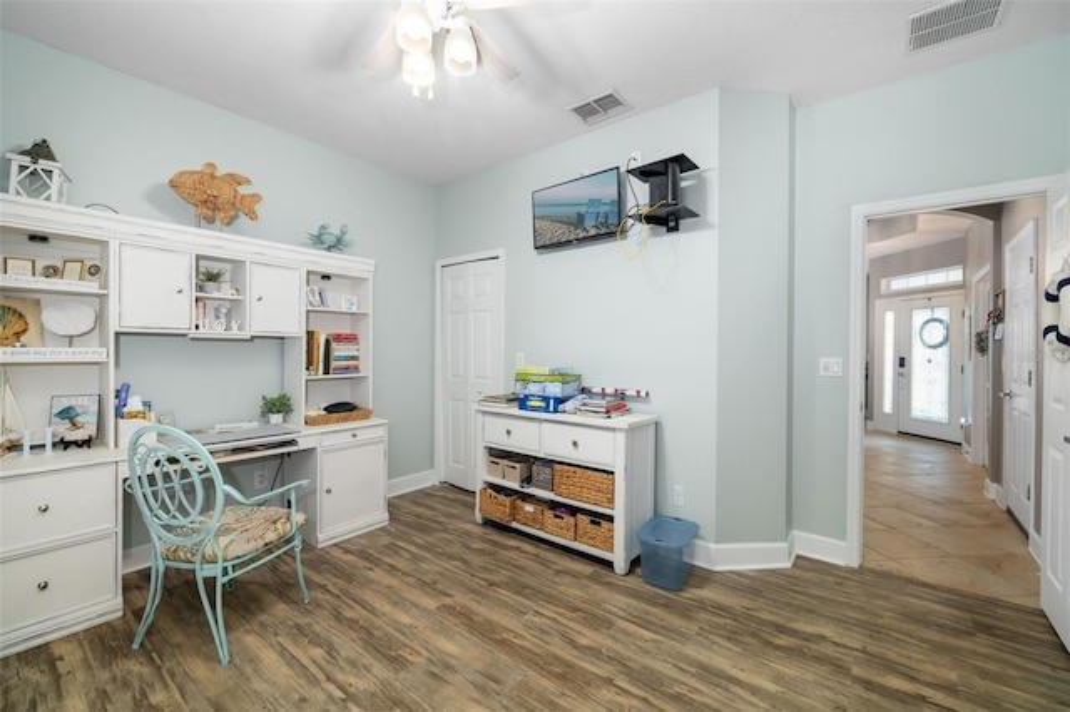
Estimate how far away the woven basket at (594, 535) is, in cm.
272.1
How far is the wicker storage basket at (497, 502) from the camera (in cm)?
318.4
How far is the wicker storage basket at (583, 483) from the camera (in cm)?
276.0
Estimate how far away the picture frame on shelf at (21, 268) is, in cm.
221.1
